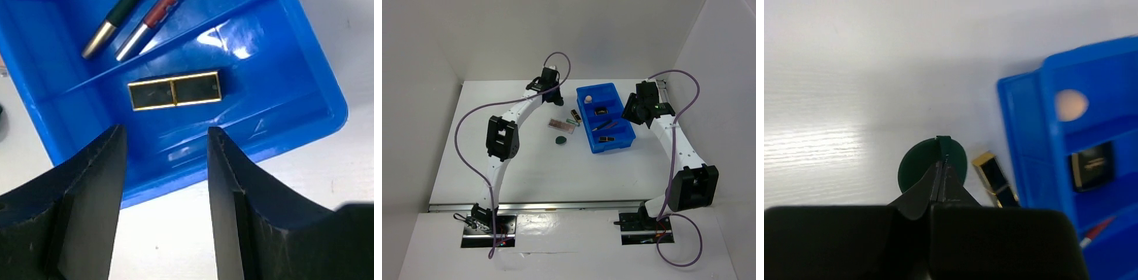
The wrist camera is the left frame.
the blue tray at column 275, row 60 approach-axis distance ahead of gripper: 5.1 inches
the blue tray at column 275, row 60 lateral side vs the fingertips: right
